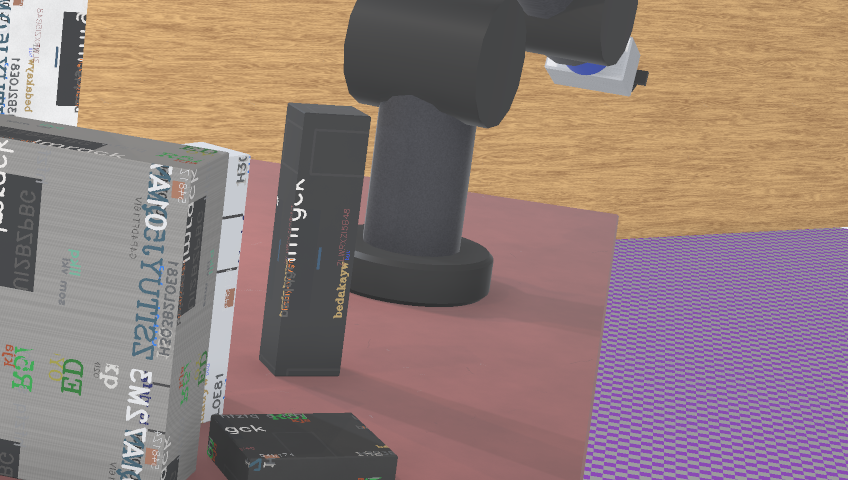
- Looking at this photo, what's the depth of the spot at (758, 141)? Round it. Write numbers in words.
- five hundred twenty-six centimetres
- Does the box @ (314, 239) or the spot at (405, 210) sit farther from the camera?
- the spot at (405, 210)
- What distance separates the spot at (394, 9) from the camera? Round it. Write numbers in words.
- one hundred fifty centimetres
- ok so the spot at (713, 362) and the spot at (564, 0), which one is further away from the camera in this shot
- the spot at (713, 362)
- How far is the box @ (314, 239) away from the spot at (394, 9)? Round it. Write numbers in words.
- twenty-nine centimetres
- how far between the spot at (713, 362) and the spot at (170, 443)
Round it. Write numbers in words.
- three hundred three centimetres
- The spot at (170, 443) is how far from the camera? Round it. Write numbers in words.
- one hundred four centimetres
